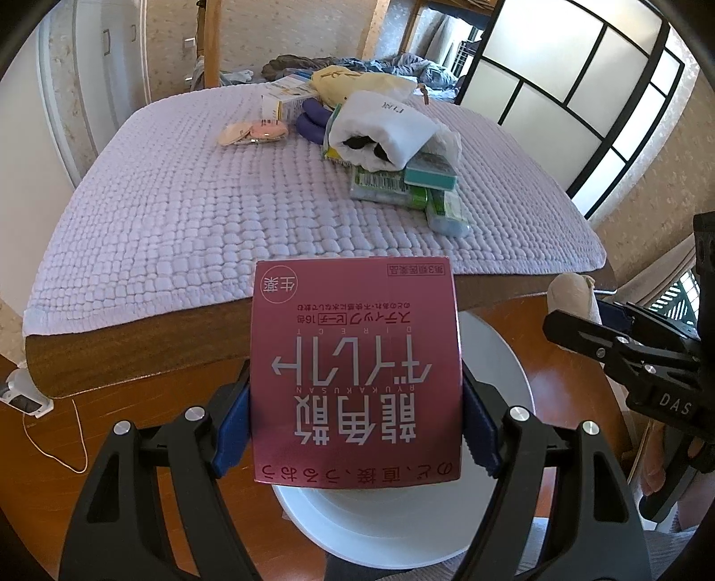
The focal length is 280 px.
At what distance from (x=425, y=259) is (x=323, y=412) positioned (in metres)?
0.065

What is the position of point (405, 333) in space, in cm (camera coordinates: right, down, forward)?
(1.7, 1.4, 9.2)

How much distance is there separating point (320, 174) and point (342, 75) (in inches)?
5.07

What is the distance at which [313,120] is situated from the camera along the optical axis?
23.9 cm

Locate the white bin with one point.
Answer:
(496, 358)

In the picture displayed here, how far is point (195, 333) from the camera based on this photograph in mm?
137

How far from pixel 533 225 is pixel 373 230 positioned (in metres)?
0.201

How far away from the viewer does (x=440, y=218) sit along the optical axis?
19.9cm

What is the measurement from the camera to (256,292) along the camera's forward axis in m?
0.096

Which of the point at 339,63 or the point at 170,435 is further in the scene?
the point at 339,63

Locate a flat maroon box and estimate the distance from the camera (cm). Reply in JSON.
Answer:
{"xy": [355, 371], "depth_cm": 8.8}

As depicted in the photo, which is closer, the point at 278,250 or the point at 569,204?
the point at 278,250

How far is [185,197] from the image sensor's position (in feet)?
0.599

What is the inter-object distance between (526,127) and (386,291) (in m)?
1.353

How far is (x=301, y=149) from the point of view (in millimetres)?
237

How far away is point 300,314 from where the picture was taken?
0.094m

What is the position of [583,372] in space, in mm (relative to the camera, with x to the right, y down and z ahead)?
(215, 76, 182)

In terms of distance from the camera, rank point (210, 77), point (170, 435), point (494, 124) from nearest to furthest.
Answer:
point (170, 435)
point (494, 124)
point (210, 77)

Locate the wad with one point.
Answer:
[572,291]

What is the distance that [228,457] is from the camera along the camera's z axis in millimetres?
65
